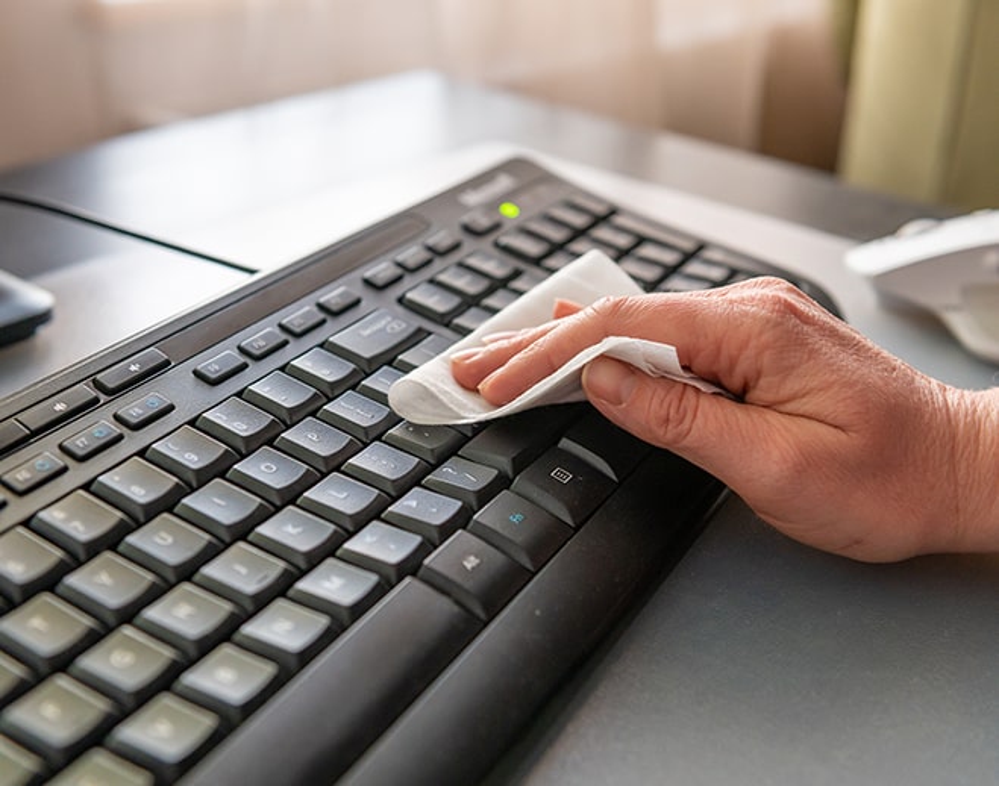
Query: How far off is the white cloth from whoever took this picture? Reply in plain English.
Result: Somewhere near 66.5 centimeters.
